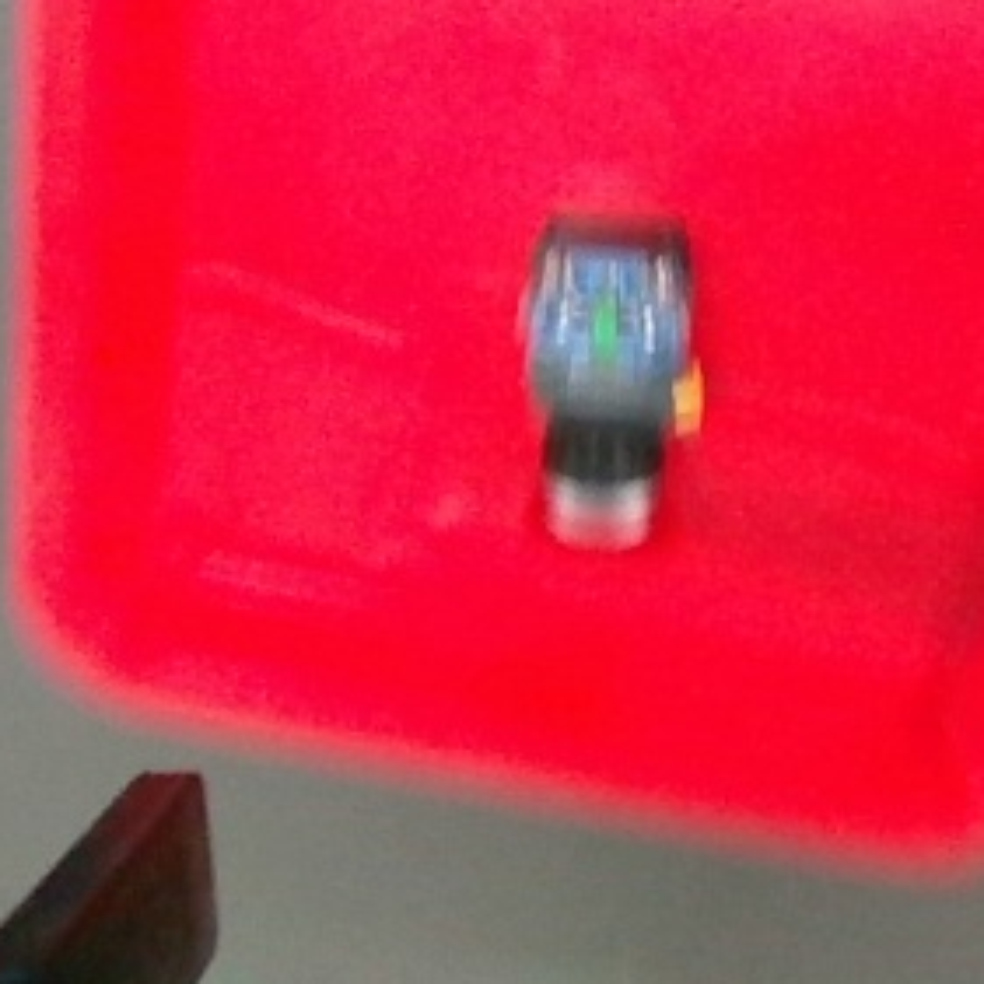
Q: Could a parallel gripper set to 9 cm close around the button? (yes/no)
A: Yes.
Q: Length of the button (longest side)?
A: 7.3 cm.
Q: What's the depth to the button?
A: 28.5 cm.
